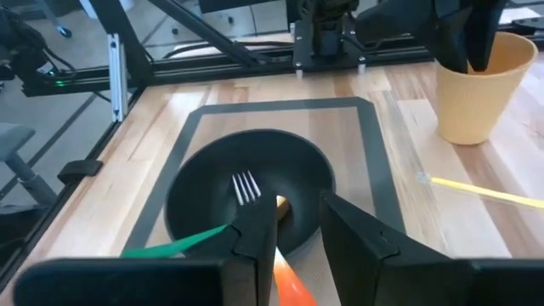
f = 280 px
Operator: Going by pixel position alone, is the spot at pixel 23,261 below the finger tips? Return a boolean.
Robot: True.
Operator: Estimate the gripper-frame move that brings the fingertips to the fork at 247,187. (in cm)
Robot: The fingertips will meet the fork at 247,187 after a gripper-frame move of 3.8 centimeters to the left, 8.5 centimeters down and 17.5 centimeters forward.
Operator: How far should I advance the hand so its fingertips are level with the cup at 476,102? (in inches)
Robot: About 7.3 inches along the axis.
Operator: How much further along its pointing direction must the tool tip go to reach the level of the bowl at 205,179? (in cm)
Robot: It's 16.6 centimeters.
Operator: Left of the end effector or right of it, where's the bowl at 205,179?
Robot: It's left for the bowl at 205,179.
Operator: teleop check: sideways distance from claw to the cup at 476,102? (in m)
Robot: Close to 0.198 meters to the right.
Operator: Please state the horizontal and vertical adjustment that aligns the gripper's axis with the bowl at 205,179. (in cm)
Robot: Move the gripper 8.1 centimeters to the left and 7.1 centimeters down.
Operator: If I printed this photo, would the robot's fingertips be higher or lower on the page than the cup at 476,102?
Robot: The robot's fingertips are lower in the photo.
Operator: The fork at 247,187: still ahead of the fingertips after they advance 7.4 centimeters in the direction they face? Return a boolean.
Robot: true
